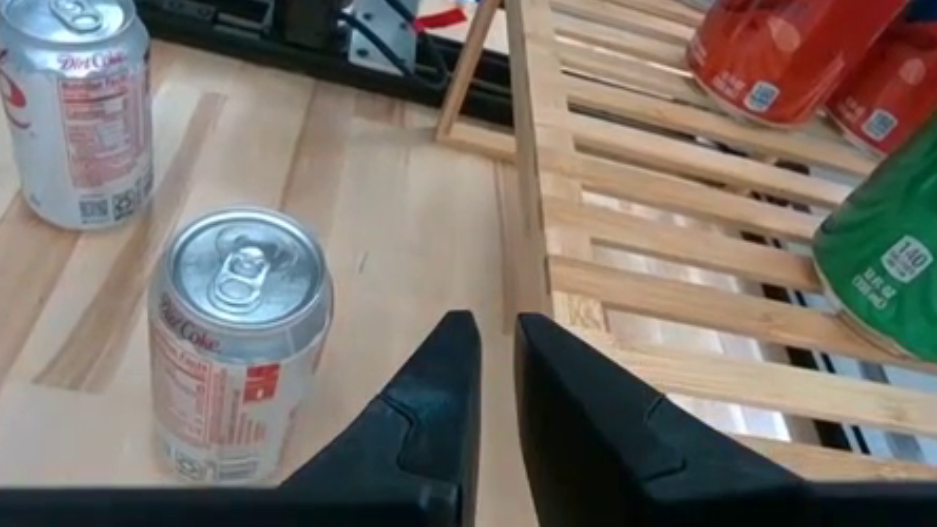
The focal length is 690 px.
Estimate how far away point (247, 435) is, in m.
0.261
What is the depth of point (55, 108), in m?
0.301
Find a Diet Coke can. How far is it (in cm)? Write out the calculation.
Pixel: (241, 346)
Endpoints: (150, 345), (321, 345)
Size in pixels = 321 - 150 = 171 px
Actual size: about 5.9 cm
Depth = focal length * actual size / size in pixels = 690 * 5.9 / 171 = 23.8 cm
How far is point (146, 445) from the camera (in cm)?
30.4
